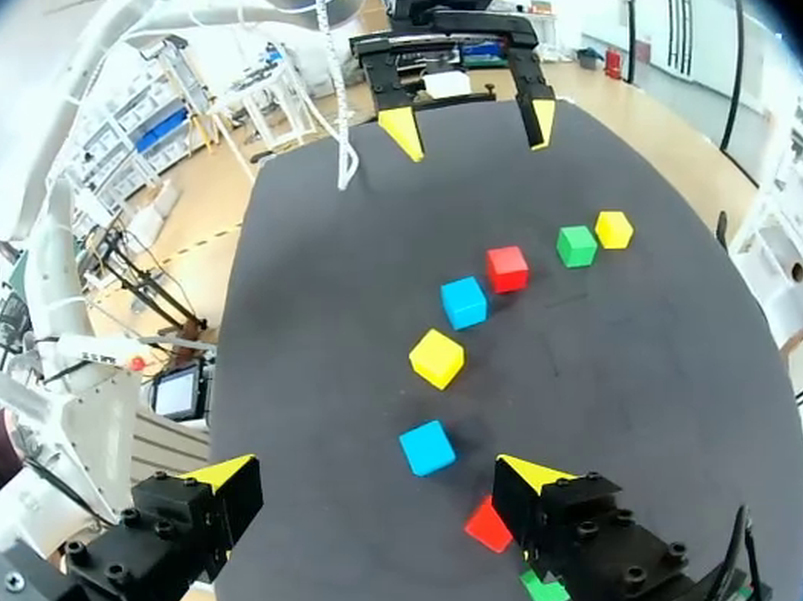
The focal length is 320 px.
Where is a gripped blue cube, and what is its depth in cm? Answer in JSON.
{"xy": [428, 449], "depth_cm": 21.1}
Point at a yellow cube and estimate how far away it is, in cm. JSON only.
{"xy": [437, 354], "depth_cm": 24.1}
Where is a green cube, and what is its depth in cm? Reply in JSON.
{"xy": [577, 243], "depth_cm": 26.1}
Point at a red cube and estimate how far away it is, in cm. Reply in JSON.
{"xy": [506, 263], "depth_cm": 26.8}
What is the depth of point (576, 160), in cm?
35.9
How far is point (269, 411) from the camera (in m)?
0.29
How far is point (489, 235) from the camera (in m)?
0.32
